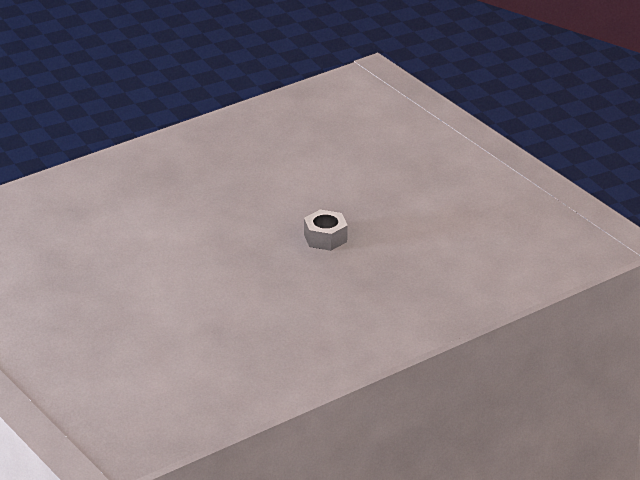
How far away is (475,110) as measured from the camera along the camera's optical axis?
3705mm

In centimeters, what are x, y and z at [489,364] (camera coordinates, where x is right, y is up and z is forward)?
(8.0, -5.8, 104.5)

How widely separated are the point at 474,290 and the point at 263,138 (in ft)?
0.563

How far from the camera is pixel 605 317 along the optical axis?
42.63 inches

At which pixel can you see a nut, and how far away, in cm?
(325,230), 108.3 cm

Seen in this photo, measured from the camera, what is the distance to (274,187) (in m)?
1.134

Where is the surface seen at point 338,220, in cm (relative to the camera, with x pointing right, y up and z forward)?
(0.9, 1.0, 109.1)

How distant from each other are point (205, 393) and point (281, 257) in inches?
4.44

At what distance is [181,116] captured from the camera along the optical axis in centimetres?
367.6

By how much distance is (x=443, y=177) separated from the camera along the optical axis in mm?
1144

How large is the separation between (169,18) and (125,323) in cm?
296.0

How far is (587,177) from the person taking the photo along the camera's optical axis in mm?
3537

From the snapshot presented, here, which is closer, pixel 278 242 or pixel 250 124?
pixel 278 242

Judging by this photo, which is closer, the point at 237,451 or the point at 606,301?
the point at 237,451

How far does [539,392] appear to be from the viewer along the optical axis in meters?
1.079

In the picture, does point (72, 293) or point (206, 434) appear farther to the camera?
point (72, 293)

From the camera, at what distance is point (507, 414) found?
1.072 meters

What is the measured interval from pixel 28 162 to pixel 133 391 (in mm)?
2594
